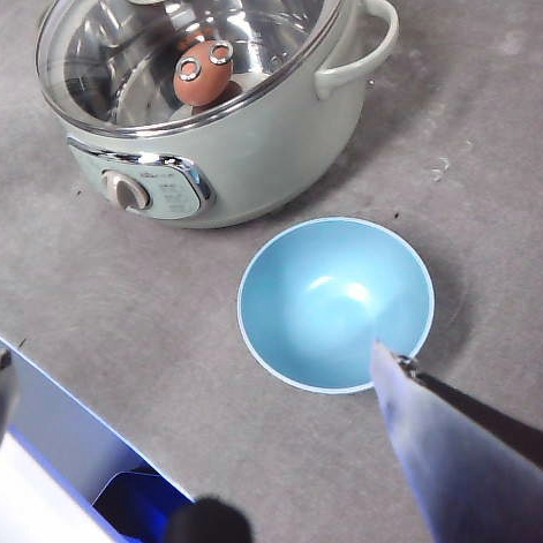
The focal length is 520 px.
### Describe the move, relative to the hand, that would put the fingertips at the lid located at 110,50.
It needs 0.077 m left, 0.083 m up and 0.376 m forward.

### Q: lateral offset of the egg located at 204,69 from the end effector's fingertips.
About 0.005 m right, I think.

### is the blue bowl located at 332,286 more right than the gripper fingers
yes

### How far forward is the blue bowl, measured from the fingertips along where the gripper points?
0.231 m along the approach axis.

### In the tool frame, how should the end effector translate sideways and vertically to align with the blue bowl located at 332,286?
Aligning the claw with the blue bowl located at 332,286 in the tool frame takes 0.097 m right and 0.079 m down.

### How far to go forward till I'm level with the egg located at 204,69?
Around 0.332 m forward.

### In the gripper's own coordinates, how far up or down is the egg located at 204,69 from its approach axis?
The TCP, moving up or down in the gripper frame to center on the egg located at 204,69, needs to go 0.067 m up.

